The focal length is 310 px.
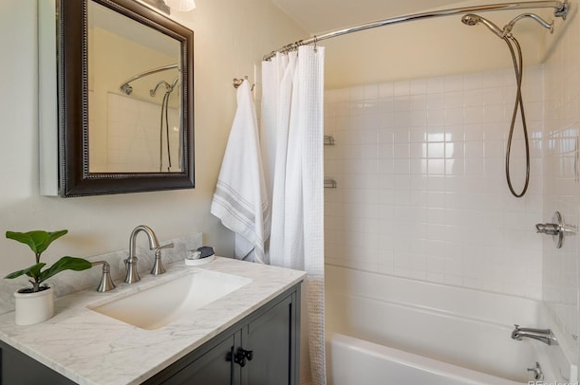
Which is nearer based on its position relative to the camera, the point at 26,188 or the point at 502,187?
the point at 26,188

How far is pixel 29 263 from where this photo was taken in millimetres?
957

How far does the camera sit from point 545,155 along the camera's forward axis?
5.99 feet

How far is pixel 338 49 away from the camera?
8.25ft

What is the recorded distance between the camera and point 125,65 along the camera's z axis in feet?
3.80

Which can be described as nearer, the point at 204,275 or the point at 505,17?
the point at 204,275

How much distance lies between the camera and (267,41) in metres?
1.98

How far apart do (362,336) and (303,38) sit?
7.50 feet

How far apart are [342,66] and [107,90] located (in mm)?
1905

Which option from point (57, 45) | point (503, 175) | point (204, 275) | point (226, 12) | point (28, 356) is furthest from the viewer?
point (503, 175)

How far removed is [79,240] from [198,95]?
83cm

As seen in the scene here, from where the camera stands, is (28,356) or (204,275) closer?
(28,356)

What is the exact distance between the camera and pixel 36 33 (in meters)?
0.94

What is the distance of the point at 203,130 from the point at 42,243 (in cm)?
87

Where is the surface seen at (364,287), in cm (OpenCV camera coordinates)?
(56, 72, 232)

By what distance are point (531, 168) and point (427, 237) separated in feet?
2.44

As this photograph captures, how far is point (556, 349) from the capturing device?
1397 millimetres

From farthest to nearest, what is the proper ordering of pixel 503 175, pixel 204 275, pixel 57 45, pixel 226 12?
pixel 503 175
pixel 226 12
pixel 204 275
pixel 57 45

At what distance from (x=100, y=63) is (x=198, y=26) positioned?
61cm

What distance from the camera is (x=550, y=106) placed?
67.4 inches

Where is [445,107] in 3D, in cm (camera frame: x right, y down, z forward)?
(106, -58, 210)

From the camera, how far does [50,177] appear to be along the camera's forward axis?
95cm

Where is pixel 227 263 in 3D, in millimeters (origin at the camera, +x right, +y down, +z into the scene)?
(-293, 330, 1435)
